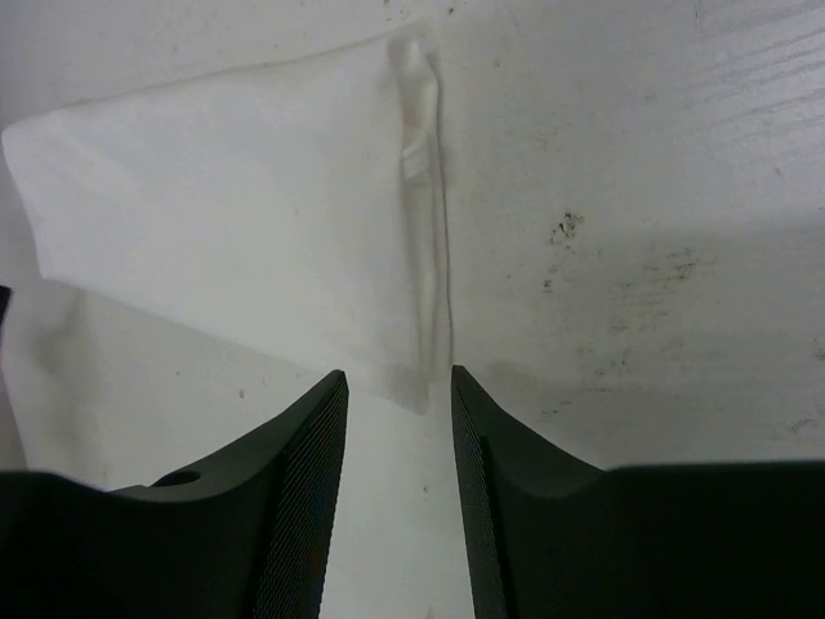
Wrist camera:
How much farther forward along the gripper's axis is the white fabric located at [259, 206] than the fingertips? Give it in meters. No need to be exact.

0.10

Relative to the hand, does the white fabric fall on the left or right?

left

